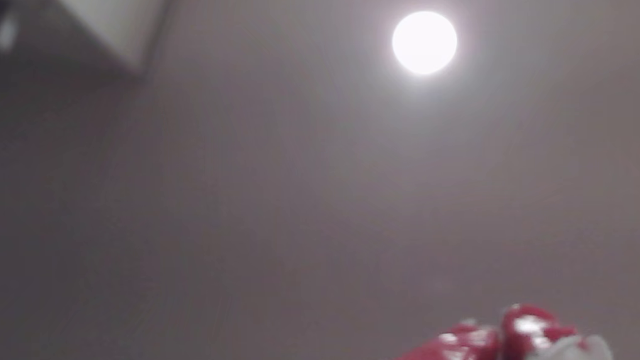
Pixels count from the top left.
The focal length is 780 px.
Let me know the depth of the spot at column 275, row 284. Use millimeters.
Around 636 millimeters.

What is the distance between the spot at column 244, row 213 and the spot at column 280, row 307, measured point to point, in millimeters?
Around 84 millimeters.

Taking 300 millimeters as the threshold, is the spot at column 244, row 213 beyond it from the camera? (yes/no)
Yes.

